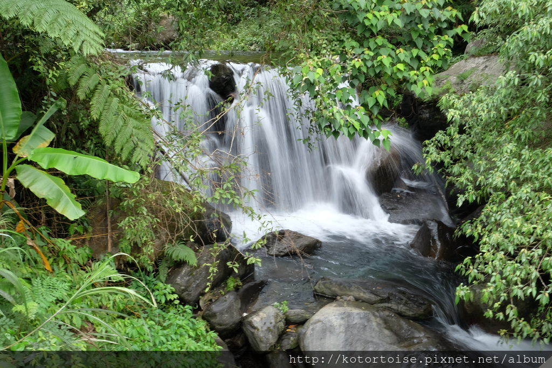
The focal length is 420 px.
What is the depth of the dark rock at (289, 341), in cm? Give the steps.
Edges: (277, 344), (298, 344)
Actual span ~ 27.3 cm
Apparent span = 298 - 277 = 21 px
Depth = focal length * actual span / apparent span = 420 * 27.3 / 21 = 546.0 cm
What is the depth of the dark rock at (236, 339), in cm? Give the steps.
Edges: (228, 347), (246, 337)
Actual span ~ 27.5 cm
Apparent span = sqrt((246 - 228)**2 + (347 - 337)**2) = 21 px
Depth = focal length * actual span / apparent span = 420 * 27.5 / 21 = 550.0 cm
